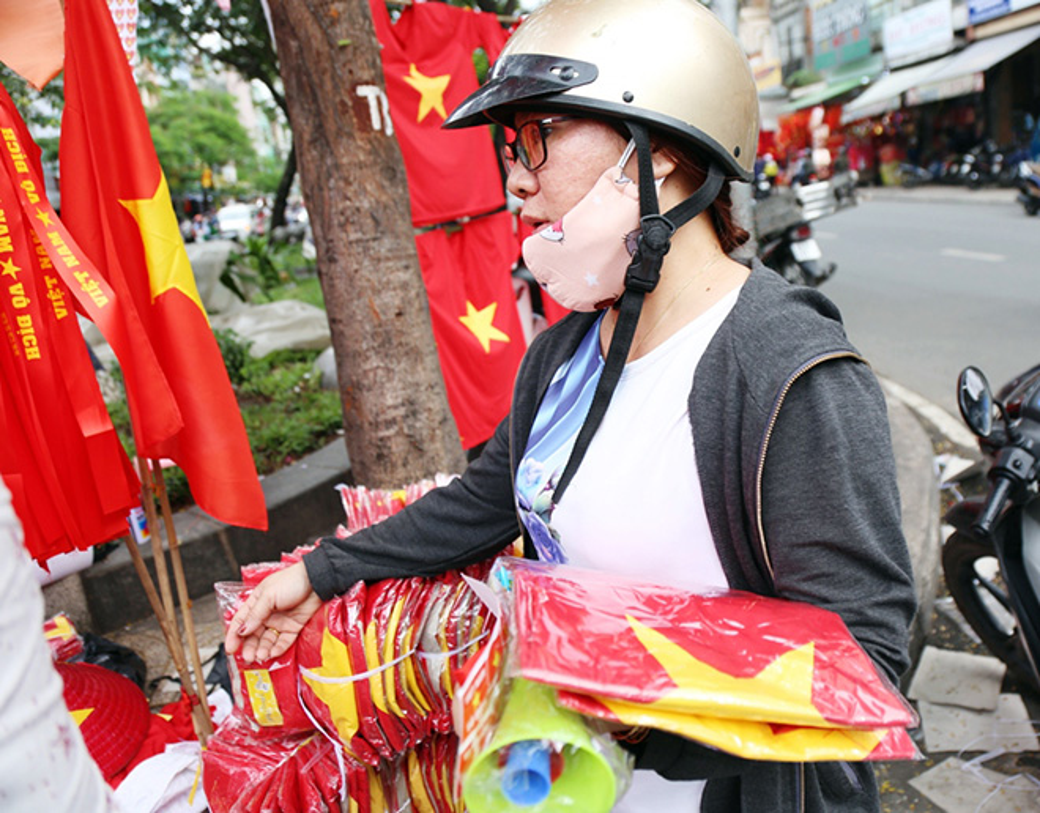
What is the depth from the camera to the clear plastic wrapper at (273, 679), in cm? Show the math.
Edges: (240, 582), (277, 735)
Physical span across the view ≈ 28.1 cm
Span in the image = √((277 - 240)² + (735 - 582)²) = 157 px
Focal length ≈ 820 px
Distance from the camera = focal length × physical span / span in the image = 820 × 28.1 / 157 = 146.8 cm
